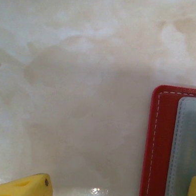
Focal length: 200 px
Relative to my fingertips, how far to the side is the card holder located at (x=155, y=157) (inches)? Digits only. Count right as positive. 0.7
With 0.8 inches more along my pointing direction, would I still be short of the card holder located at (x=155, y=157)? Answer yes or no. No.
